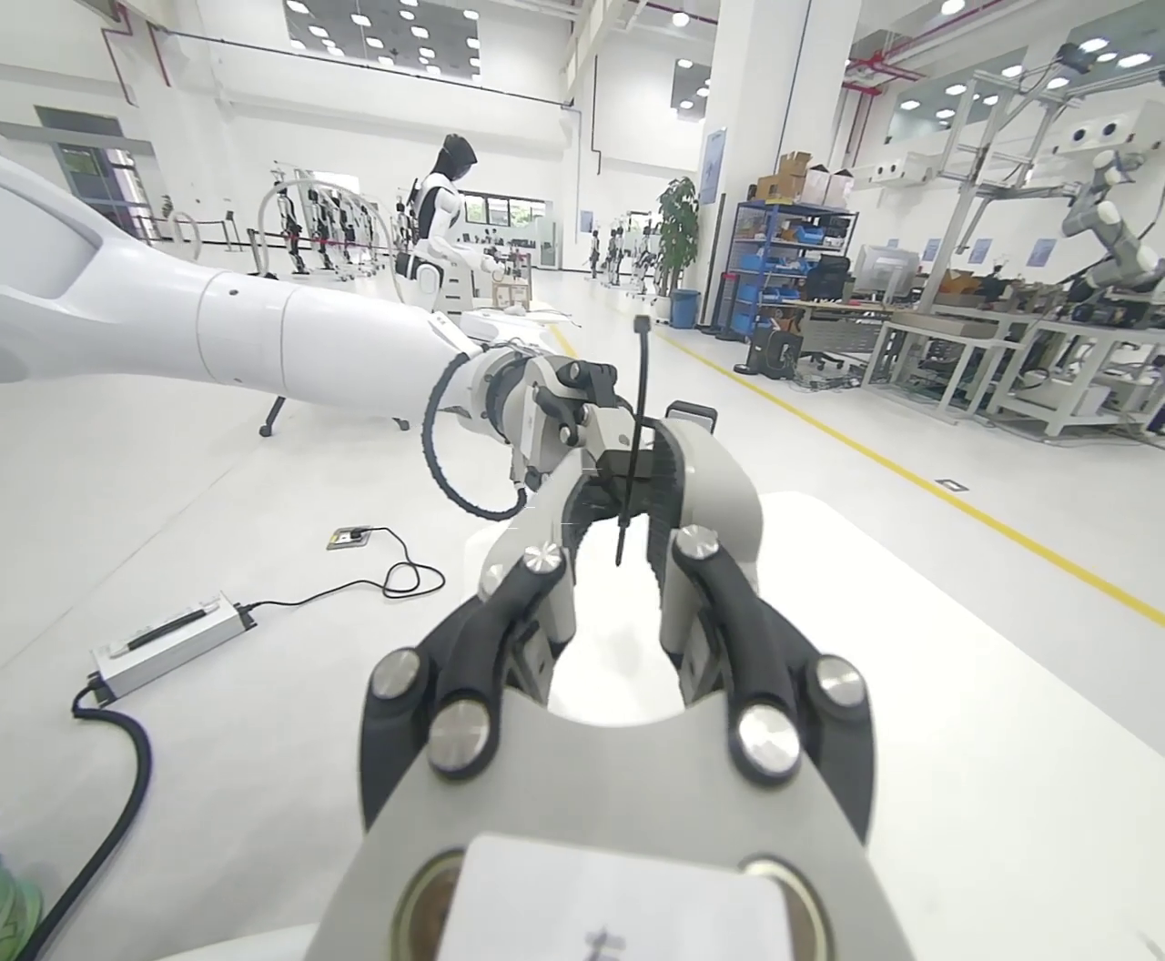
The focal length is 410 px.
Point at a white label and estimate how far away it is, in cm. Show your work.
Location: (528, 899)
Edge pixels: (454, 897), (782, 897)
Apparent size = 782 - 454 = 328 px
Real size ≈ 3.5 cm
Distance = focal length * real size / apparent size = 410 * 3.5 / 328 = 4.4 cm
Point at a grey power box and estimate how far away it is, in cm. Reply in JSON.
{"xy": [139, 659], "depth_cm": 97.6}
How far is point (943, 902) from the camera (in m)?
0.27
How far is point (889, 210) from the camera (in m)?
4.71
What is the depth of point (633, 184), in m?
6.54
